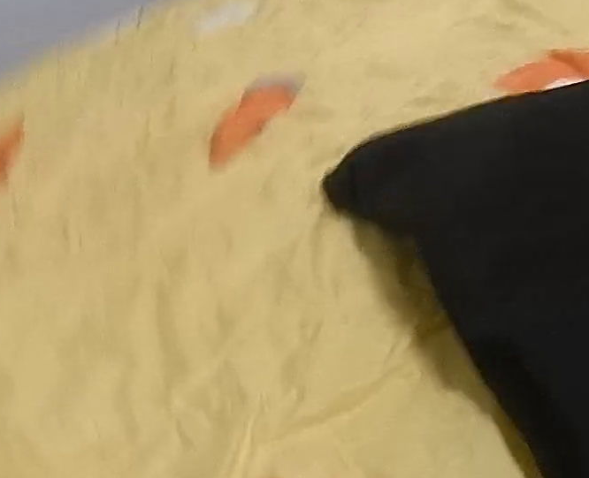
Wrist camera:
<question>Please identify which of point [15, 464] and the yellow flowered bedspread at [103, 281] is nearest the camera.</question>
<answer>point [15, 464]</answer>
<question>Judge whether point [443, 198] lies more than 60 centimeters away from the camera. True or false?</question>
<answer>false</answer>
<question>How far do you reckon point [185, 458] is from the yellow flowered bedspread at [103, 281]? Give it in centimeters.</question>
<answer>13.3 centimeters</answer>
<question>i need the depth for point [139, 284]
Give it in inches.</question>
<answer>12.9 inches</answer>
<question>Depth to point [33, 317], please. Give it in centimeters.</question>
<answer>33.8 centimeters</answer>
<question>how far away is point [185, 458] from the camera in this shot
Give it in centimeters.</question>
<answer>23.7 centimeters</answer>
